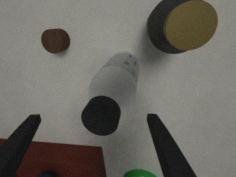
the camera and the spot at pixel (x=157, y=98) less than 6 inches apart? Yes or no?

No

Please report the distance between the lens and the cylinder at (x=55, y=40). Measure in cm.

22.5 centimetres

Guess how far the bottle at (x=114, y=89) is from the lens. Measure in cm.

13.0 centimetres

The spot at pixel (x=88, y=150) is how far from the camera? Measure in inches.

13.1 inches

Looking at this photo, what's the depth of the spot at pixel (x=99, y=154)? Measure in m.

0.322 metres

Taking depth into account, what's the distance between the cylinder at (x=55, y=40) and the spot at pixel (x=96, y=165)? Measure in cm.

25.3 centimetres

